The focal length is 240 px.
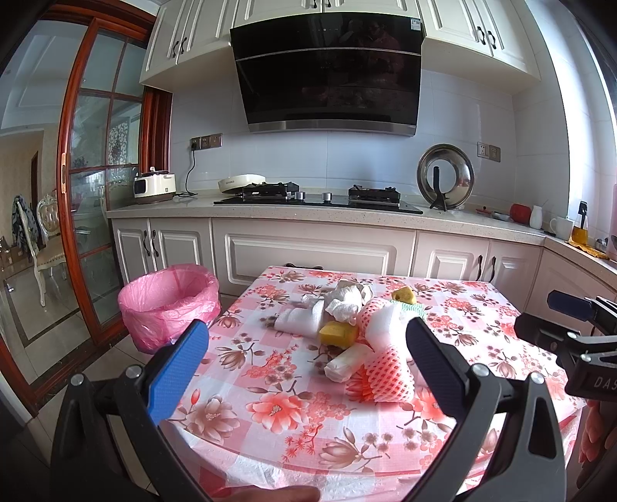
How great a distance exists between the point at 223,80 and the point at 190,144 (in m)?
0.49

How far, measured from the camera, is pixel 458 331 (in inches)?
17.16

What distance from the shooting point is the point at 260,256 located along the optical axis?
2.798 ft

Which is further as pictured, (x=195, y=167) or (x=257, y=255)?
(x=195, y=167)

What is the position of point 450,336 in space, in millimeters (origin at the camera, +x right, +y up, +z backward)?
(305, -176, -423)

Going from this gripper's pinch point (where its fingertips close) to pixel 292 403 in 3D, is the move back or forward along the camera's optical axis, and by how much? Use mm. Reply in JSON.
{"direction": "forward", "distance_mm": 165}

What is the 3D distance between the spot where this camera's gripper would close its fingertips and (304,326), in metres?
0.33

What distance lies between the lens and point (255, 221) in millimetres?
811

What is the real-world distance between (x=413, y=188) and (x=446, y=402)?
1.29 metres

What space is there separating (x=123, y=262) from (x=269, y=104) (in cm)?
117.9

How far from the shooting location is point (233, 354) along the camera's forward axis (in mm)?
391

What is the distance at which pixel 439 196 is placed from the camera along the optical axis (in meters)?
0.92

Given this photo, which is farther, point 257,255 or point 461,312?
point 257,255

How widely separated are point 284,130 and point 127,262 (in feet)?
3.83

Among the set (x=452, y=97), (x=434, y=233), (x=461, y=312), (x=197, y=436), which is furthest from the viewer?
(x=452, y=97)

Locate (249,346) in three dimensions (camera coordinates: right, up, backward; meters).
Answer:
(-0.110, -0.174, -0.415)

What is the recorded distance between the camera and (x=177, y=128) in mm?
1346

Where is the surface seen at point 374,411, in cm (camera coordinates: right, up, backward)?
(9.5, -22.4, -27.6)

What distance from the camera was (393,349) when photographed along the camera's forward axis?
0.980 ft

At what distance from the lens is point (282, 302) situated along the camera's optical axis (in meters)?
0.58

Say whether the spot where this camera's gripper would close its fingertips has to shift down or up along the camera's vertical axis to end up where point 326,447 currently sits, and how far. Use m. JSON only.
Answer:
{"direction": "down", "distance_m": 0.207}

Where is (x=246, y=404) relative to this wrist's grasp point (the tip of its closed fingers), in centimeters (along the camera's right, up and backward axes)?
(-8.8, -18.4, -15.8)

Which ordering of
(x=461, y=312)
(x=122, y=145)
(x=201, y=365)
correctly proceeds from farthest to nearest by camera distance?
(x=122, y=145) → (x=461, y=312) → (x=201, y=365)

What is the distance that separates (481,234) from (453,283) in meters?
0.19

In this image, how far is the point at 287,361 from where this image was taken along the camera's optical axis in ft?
1.26

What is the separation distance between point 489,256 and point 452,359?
839 mm

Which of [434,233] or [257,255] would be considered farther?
[257,255]
